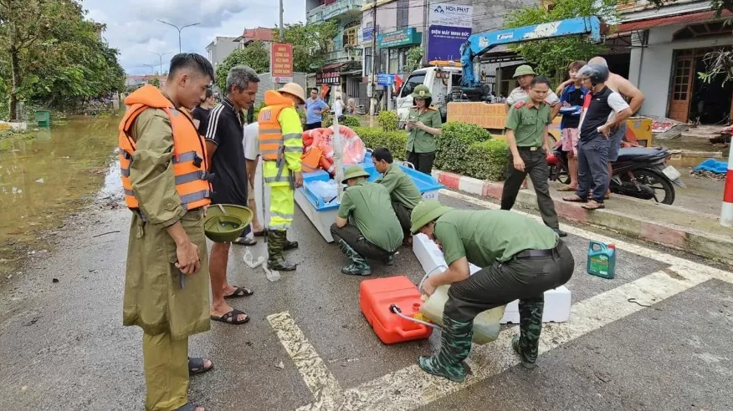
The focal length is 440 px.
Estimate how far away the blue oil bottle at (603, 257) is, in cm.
355.5
